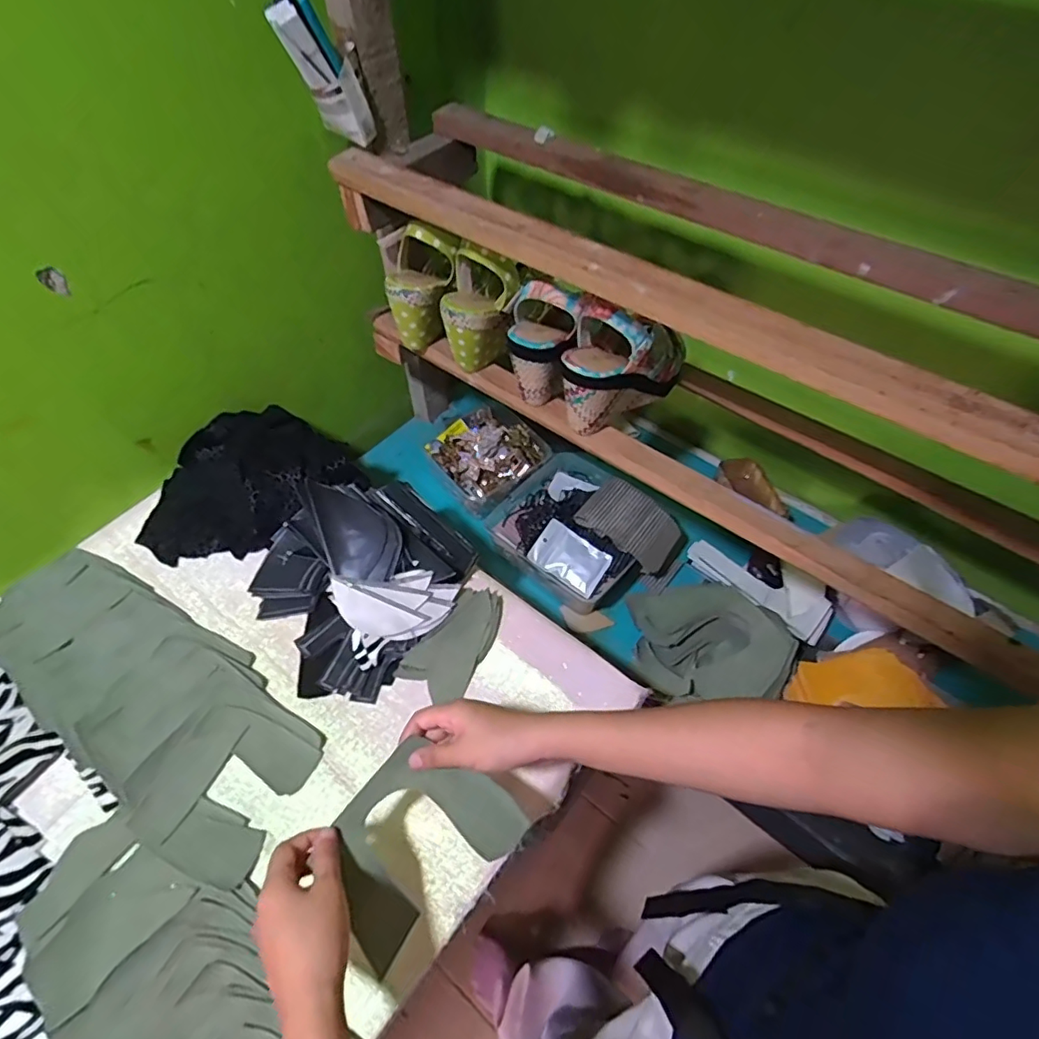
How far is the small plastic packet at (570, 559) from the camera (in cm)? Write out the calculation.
Endpoints: (538, 537), (602, 580)
Actual size ≈ 10.3 cm
Size in pixels = √((602 - 538)² + (580 - 537)²) = 77 px
Focal length ≈ 560 px
Depth = focal length × actual size / size in pixels = 560 × 10.3 / 77 = 74.9 cm
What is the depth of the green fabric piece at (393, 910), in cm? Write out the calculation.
Endpoints: (353, 935), (505, 789)
Actual size ≈ 17.3 cm
Size in pixels = √((505 - 353)² + (935 - 789)²) = 211 px
Depth = focal length × actual size / size in pixels = 560 × 17.3 / 211 = 45.9 cm
